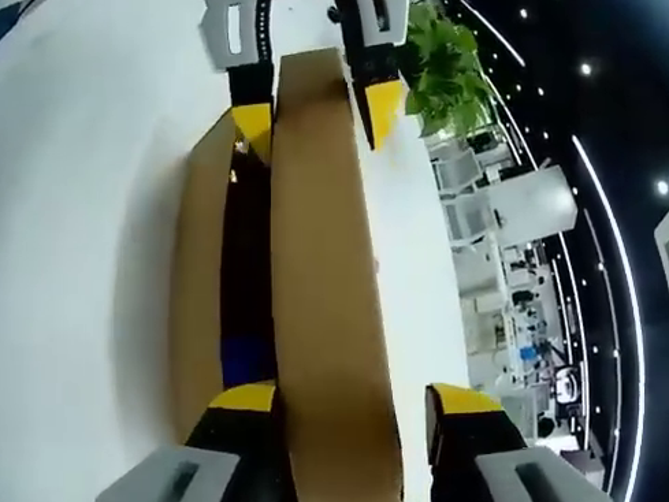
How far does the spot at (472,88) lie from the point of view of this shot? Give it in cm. about 53.1 cm
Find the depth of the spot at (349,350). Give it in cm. about 9.3 cm
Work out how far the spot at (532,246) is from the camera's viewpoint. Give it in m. about 4.757 m
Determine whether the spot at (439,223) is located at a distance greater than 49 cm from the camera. yep
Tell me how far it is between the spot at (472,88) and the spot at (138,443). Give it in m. about 0.791 m
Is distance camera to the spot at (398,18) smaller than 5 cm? nope
